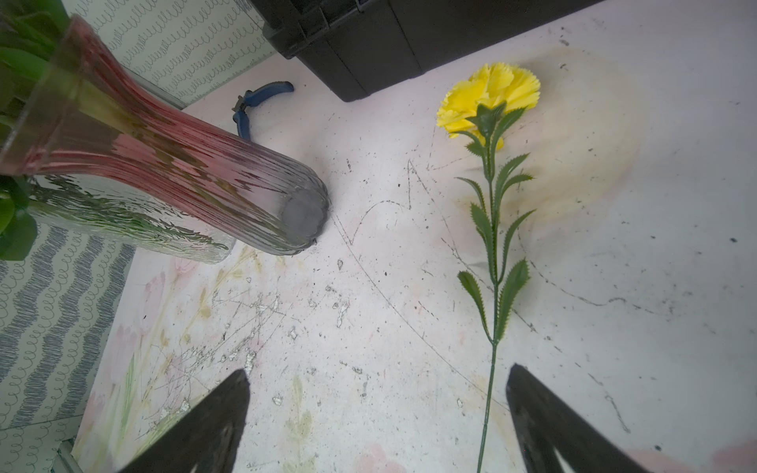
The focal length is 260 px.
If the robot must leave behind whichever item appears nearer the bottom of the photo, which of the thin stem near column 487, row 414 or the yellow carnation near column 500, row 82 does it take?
the yellow carnation

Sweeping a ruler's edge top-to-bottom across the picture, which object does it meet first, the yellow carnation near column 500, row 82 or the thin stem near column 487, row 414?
the yellow carnation

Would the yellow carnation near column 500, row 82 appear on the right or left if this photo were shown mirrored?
left

